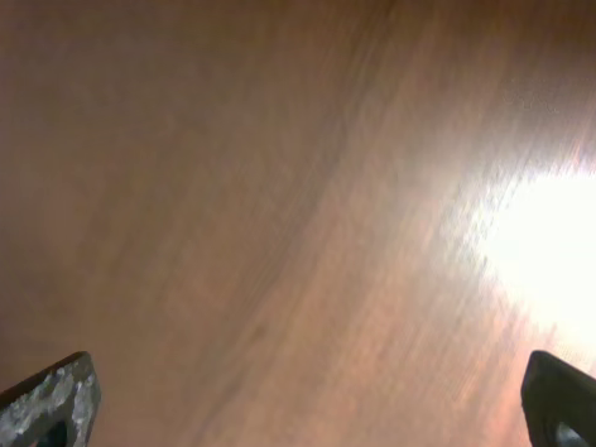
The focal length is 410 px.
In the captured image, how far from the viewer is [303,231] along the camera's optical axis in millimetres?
338

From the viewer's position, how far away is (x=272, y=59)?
1.088ft

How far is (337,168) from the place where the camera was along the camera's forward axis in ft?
1.11

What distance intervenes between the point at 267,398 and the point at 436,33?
33.6 centimetres

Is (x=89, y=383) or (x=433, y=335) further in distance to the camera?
(x=433, y=335)

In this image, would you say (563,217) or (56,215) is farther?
(563,217)

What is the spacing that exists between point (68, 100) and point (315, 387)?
0.995 ft

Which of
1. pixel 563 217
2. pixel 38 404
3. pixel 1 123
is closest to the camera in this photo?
pixel 38 404

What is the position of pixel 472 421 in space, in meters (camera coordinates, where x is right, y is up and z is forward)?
(0.154, -0.174, 0.352)

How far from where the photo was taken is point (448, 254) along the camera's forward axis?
0.35 metres

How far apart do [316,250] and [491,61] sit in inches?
8.67

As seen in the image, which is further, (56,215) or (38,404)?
(56,215)

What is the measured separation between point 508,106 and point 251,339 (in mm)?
293

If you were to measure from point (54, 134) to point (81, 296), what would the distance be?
0.13 metres

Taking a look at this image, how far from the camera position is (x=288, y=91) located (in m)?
0.33

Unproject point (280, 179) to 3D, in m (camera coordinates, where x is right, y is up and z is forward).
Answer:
(-0.013, 0.035, 0.335)

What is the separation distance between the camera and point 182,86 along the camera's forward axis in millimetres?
328

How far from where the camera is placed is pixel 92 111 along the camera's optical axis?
0.33 meters

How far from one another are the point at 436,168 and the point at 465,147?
32 millimetres

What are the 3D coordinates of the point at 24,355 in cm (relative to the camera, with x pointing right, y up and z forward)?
(-21.5, -10.4, 32.9)

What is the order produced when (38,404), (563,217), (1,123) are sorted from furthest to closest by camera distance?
(563,217), (1,123), (38,404)

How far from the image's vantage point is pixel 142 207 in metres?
0.33

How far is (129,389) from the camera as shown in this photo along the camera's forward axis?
0.33 metres
